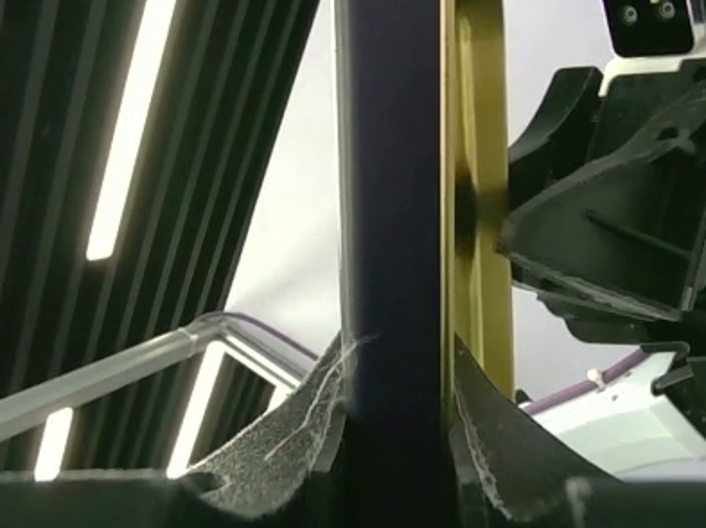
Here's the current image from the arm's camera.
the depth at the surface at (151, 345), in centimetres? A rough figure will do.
101 centimetres

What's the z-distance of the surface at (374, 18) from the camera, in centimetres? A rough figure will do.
9 centimetres

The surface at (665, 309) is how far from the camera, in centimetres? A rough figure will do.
24 centimetres

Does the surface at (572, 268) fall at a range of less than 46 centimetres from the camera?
yes

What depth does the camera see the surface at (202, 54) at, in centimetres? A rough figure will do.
259 centimetres

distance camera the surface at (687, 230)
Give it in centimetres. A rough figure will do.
24 centimetres

